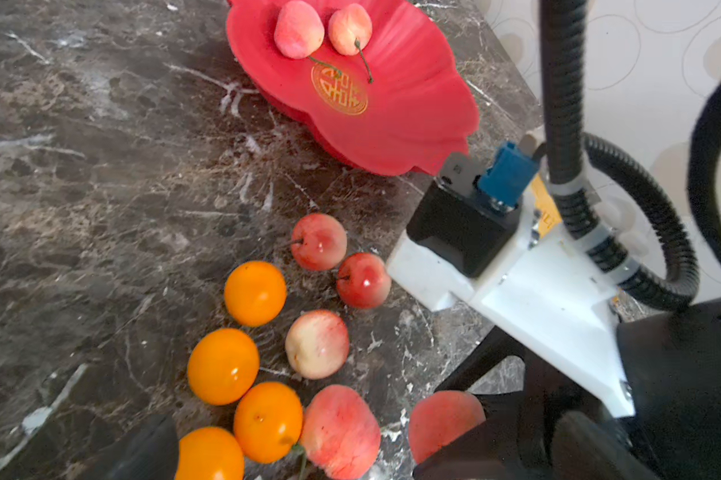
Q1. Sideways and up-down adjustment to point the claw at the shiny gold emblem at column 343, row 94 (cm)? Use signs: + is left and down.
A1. 1.8, -2.1

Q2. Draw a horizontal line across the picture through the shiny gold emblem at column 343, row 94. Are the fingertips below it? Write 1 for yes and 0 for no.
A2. 1

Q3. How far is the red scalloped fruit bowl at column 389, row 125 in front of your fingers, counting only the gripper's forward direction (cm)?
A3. 30.6

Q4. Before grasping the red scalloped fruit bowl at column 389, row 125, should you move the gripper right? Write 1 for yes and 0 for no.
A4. 1

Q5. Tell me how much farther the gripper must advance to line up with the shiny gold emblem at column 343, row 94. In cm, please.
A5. 30.5

